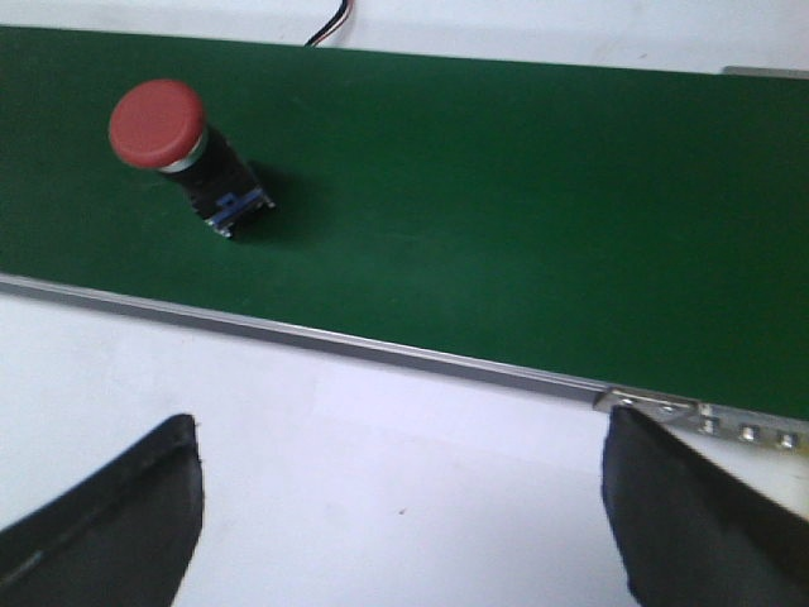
(1) Suppose the picture is spun 180°: on which side of the green conveyor belt at (585, 221) does the red button at (158, 119) land, left or right?
Solution: Right
(2) If the green conveyor belt at (585, 221) and the red button at (158, 119) were both pushed leftward across the camera's view, which of the red button at (158, 119) or the green conveyor belt at (585, 221) would be in the lead?
Solution: The red button
(3) If this photo were rotated 180 degrees, which would then sit nearer the top edge, the green conveyor belt at (585, 221) or the red button at (158, 119)?
Solution: The green conveyor belt
